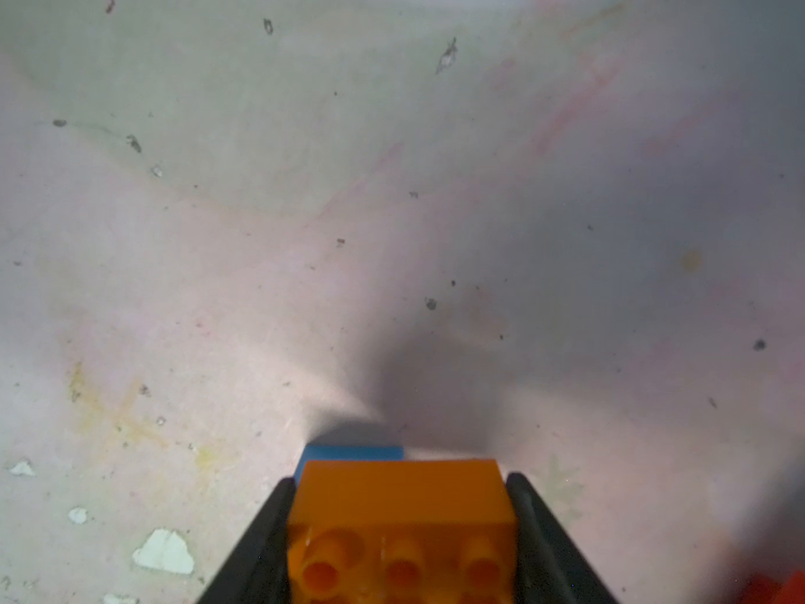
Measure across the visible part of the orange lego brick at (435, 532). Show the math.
Physical span: about 4.2 cm
Edge pixels: (288, 532), (516, 532)
Apparent span = 516 - 288 = 228 px
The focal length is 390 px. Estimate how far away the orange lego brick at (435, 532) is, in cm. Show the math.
Depth = focal length * physical span / apparent span = 390 * 4.2 / 228 = 7.2 cm
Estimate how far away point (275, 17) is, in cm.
10.3
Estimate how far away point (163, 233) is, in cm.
11.5
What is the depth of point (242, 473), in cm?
12.9
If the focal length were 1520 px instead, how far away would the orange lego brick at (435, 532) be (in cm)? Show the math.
Depth = focal length * physical span / apparent span = 1520 * 4.2 / 228 = 28.0 cm
